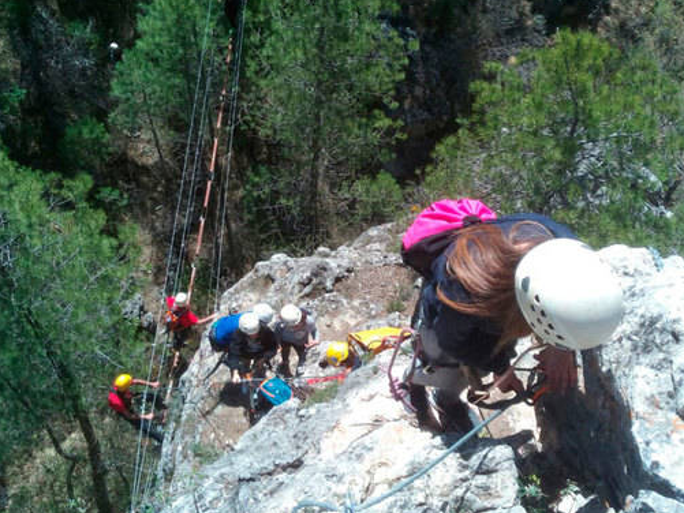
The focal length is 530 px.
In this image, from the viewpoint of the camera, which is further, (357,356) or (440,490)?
(357,356)

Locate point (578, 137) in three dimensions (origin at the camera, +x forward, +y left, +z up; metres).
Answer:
(6.12, -2.72, 1.37)

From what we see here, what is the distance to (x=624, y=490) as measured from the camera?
8.27 ft

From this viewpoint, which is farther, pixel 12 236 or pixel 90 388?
pixel 90 388

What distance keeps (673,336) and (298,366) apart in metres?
4.63

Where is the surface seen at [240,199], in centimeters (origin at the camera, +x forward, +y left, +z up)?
(1357, 256, 144)

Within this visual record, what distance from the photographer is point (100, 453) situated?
345 inches

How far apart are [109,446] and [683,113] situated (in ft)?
33.4

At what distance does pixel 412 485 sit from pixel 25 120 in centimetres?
1372

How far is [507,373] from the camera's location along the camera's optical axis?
102 inches

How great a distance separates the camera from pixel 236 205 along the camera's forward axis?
13.7 meters

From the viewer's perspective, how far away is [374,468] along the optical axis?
3.01 meters

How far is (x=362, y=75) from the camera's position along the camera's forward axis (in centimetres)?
991

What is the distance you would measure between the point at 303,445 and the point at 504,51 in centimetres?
1397

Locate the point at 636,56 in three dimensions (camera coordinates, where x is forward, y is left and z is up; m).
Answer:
(6.42, -3.56, 2.41)

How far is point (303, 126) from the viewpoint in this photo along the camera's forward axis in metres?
10.6

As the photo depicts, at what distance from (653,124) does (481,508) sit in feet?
16.0

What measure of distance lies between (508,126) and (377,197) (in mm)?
3902

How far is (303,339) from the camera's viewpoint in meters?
6.57

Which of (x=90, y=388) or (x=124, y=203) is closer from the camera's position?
(x=90, y=388)

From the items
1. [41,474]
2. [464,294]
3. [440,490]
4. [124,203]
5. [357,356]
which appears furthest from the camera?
[124,203]

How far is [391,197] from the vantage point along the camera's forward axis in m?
10.3

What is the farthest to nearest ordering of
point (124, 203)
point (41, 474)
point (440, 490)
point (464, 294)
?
point (124, 203)
point (41, 474)
point (440, 490)
point (464, 294)
